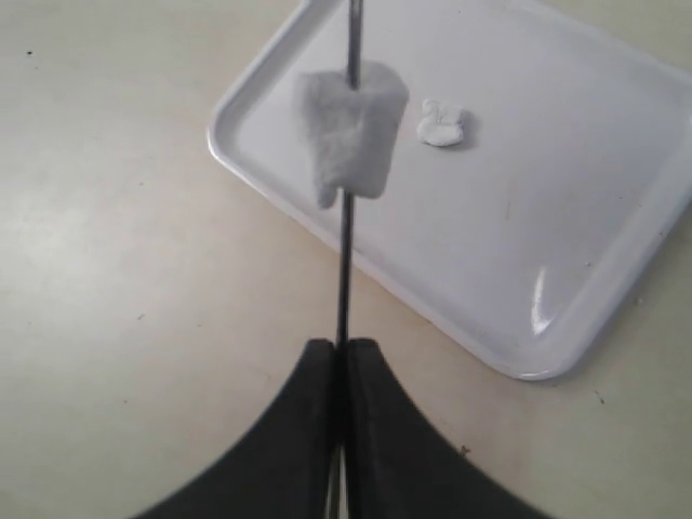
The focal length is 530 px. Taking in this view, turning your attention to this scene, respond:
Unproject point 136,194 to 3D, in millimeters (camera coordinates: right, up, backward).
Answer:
(-137, 29, -354)

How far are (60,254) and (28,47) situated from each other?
0.574ft

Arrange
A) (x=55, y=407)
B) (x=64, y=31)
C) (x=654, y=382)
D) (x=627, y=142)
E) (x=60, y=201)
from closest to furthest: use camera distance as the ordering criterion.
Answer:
(x=654, y=382) < (x=627, y=142) < (x=55, y=407) < (x=60, y=201) < (x=64, y=31)

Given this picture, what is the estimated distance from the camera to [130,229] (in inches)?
13.66

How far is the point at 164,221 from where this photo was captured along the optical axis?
0.344 meters

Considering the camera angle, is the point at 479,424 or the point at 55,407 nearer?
the point at 479,424

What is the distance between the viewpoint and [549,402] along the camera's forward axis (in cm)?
26.9

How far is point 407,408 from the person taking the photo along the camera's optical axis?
88 millimetres

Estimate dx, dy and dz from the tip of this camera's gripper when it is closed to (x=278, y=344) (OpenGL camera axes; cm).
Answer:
(-3.7, -3.0, -18.6)

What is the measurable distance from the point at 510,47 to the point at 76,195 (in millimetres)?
298

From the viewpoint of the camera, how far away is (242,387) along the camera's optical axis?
30.3 centimetres

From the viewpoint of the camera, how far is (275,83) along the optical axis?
355 millimetres

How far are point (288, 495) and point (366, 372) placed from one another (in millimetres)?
38

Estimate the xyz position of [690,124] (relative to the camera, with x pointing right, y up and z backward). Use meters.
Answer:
(0.188, 0.061, -0.292)

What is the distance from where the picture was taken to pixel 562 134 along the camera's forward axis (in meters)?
0.306

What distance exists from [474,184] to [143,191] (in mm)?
212

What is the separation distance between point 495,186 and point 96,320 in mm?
255

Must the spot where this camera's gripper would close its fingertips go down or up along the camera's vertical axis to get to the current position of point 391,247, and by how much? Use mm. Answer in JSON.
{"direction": "up", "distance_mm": 26}

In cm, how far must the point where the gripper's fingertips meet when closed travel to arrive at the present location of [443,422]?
17.7

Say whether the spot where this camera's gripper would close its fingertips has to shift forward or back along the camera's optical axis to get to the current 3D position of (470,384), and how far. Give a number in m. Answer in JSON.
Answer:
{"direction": "forward", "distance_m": 0.159}

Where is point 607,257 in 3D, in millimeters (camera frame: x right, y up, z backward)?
(138, -11, -282)

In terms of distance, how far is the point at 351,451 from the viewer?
3.69 inches

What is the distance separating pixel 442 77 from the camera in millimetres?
331

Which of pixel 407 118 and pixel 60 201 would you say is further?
pixel 60 201

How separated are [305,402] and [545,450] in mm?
219

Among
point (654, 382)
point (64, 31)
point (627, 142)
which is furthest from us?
point (64, 31)
